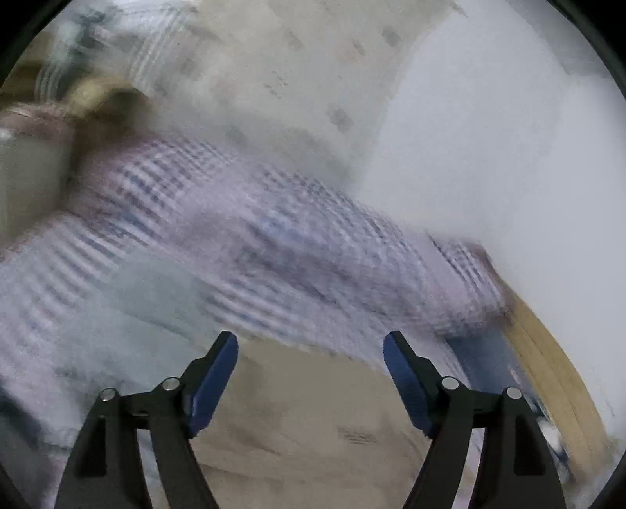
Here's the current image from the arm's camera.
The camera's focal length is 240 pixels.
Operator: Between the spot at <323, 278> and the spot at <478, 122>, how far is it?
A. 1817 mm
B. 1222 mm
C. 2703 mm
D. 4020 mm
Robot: B
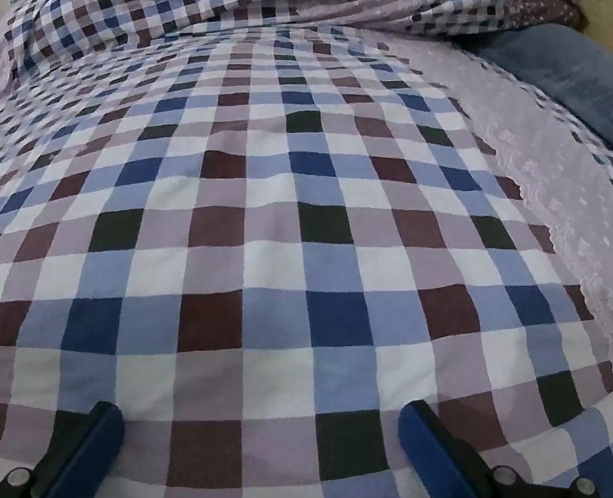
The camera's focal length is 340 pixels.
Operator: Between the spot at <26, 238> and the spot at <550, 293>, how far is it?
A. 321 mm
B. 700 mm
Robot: A
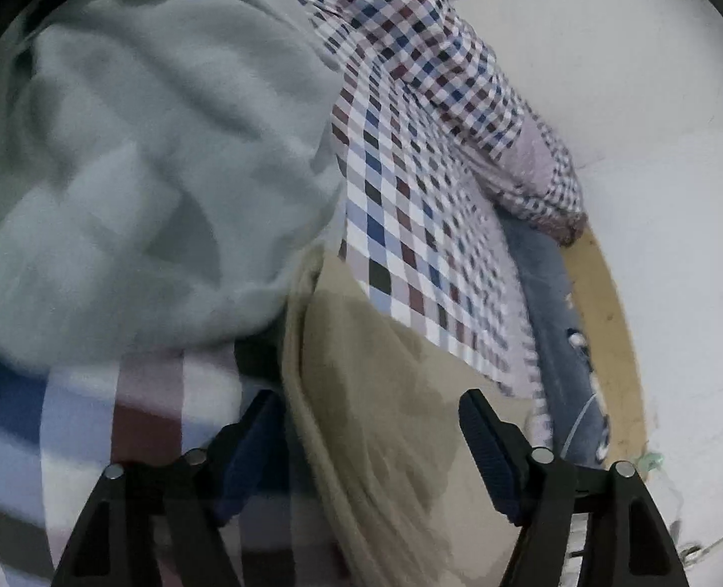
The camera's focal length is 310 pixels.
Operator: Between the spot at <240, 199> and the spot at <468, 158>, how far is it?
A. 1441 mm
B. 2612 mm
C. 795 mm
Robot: C
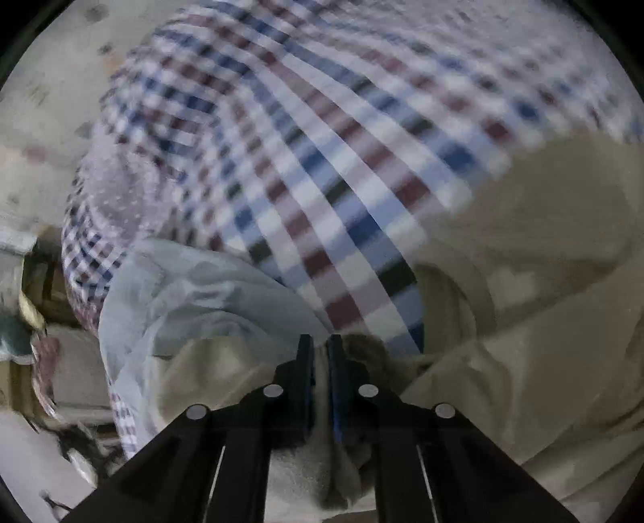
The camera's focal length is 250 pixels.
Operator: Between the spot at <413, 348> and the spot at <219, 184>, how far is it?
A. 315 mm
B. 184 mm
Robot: A
